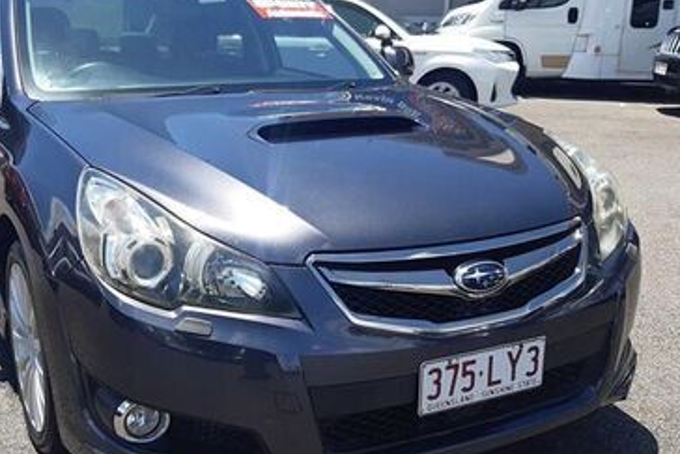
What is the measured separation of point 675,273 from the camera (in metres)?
4.89

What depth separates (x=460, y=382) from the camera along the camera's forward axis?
7.45 ft

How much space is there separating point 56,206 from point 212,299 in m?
0.60

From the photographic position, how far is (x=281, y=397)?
208 cm

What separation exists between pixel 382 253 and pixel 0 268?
150 centimetres

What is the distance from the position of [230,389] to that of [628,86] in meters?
14.3

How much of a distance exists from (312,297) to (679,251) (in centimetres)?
383

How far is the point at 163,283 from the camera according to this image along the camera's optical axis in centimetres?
213

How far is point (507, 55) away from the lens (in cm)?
1049

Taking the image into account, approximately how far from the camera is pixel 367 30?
989 cm

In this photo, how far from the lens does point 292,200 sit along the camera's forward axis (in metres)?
2.28

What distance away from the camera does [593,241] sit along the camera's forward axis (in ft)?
8.59

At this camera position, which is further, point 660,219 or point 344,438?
point 660,219

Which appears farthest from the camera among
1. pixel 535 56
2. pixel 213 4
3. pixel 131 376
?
pixel 535 56

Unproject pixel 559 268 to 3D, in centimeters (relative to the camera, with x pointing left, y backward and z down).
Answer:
(-62, -249, 12)

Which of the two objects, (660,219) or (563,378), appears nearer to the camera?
(563,378)

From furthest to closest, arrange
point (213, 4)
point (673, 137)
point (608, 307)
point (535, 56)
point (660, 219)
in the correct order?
point (535, 56), point (673, 137), point (660, 219), point (213, 4), point (608, 307)

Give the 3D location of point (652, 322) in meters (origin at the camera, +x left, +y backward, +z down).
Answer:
(-1.44, -4.14, 0.44)

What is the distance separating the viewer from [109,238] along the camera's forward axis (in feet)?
7.18

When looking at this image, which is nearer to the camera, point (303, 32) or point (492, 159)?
point (492, 159)

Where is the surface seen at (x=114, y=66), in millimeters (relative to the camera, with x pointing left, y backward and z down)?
(865, -3215, -619)

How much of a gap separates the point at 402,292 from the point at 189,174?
67 cm

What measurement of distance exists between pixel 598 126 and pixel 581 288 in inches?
340
